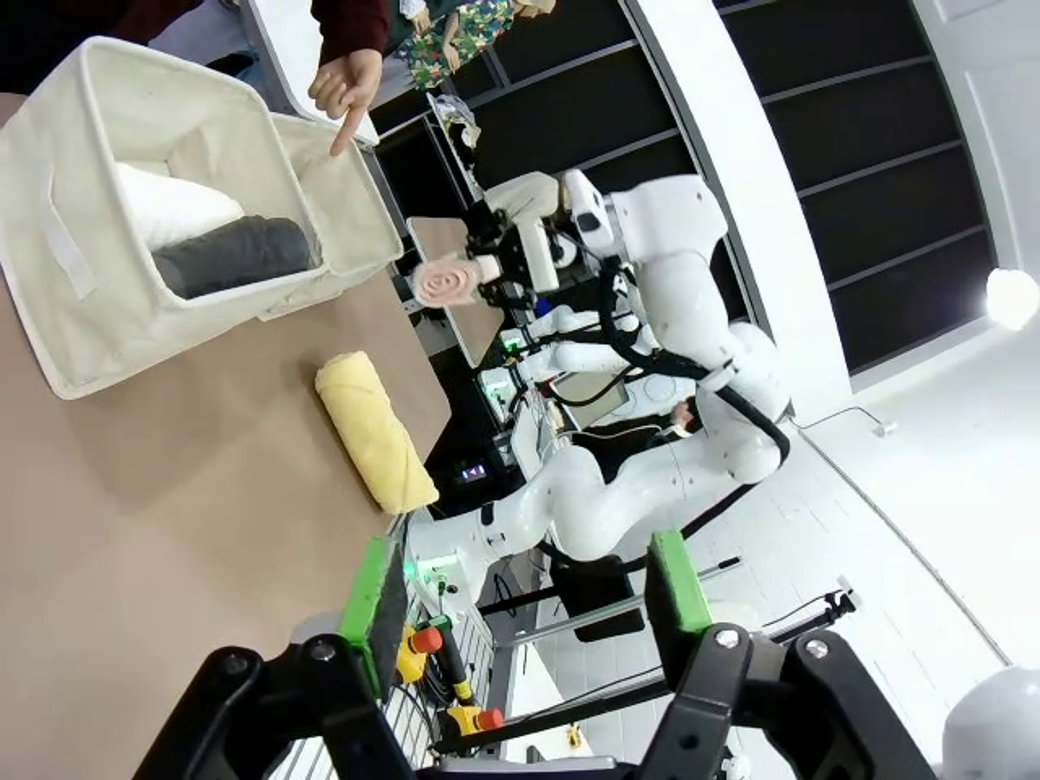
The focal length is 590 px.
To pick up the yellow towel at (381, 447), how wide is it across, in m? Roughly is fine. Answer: I'd estimate 0.07 m.
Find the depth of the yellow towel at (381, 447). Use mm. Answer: 715 mm.
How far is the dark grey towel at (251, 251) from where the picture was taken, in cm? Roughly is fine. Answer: The depth is 46 cm.
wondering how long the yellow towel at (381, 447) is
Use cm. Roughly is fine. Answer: It comes to about 21 cm.
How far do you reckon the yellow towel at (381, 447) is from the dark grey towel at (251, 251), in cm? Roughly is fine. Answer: I get 32 cm.
